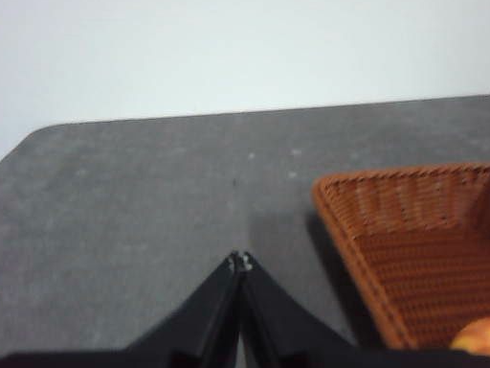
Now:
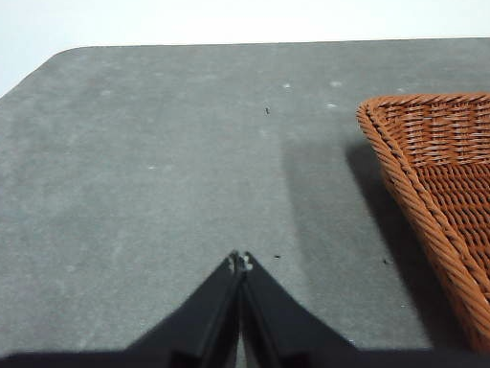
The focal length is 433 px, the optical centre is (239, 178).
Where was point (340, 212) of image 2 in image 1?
[302, 283]
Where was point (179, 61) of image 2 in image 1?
[150, 135]
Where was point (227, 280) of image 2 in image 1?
on the gripper
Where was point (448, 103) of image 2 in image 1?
[390, 178]
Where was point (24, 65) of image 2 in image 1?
[0, 144]
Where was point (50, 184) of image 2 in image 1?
[29, 272]
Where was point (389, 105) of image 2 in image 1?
[339, 183]
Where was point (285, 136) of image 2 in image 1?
[251, 208]
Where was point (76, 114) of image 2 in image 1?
[52, 196]
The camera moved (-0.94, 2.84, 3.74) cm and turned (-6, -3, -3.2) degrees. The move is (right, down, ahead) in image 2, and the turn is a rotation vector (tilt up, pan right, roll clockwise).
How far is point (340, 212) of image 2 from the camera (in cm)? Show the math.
In image 1: (302, 283)
Lens distortion: small
Corrected for the turn = (302, 283) rotated by (6, 3, 3.2) degrees = (319, 241)
Shift in y = 241 - 212 = 29 px
Pixels from centre = 241 - 178 = 63 px
Depth = (focal length * move down - pixels from centre * move ahead) / shift = (433 * 2.84 - 63 * 3.74) / 29 = (1229.72 - 235.62) / 29 = 994.1 / 29 = 34.3 cm
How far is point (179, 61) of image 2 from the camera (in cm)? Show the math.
In image 1: (150, 135)
Lens distortion: small
Corrected for the turn = (150, 135) rotated by (6, 3, 3.2) degrees = (176, 85)
Shift in y = 85 - 61 = 24 px
Pixels from centre = 85 - 178 = -93 px
Depth = (focal length * move down - pixels from centre * move ahead) / shift = (433 * 2.84 - (-93) * 3.74) / 24 = (1229.72 - (-347.82)) / 24 = 1577.54 / 24 = 65.7 cm
